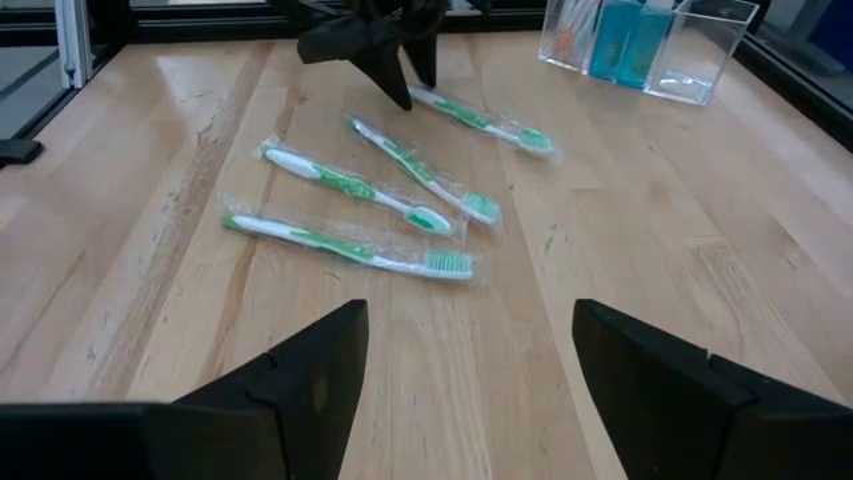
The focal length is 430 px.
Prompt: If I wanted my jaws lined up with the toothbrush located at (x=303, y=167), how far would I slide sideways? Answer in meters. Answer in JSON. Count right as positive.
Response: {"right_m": -0.111}

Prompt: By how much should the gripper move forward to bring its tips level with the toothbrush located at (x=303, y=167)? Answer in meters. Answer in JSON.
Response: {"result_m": 0.243}

